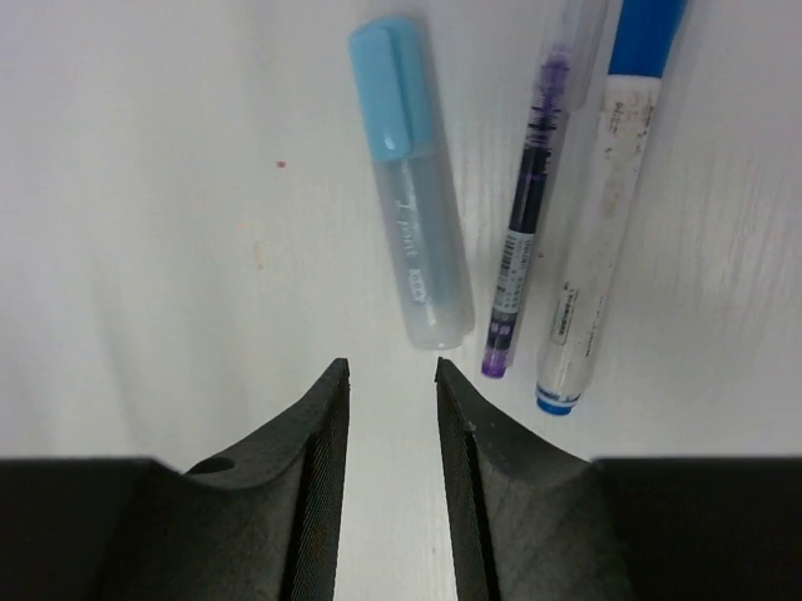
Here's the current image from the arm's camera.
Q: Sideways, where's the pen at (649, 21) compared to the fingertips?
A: Centering the tool tip on the pen at (649, 21) calls for a sideways translation of 6.9 cm right.
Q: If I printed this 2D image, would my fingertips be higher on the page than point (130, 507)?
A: Yes.
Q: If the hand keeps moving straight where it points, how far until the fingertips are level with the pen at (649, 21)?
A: For the fingertips to be even with the pen at (649, 21), the arm must advance 5.9 cm.
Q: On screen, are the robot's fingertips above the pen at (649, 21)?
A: No.
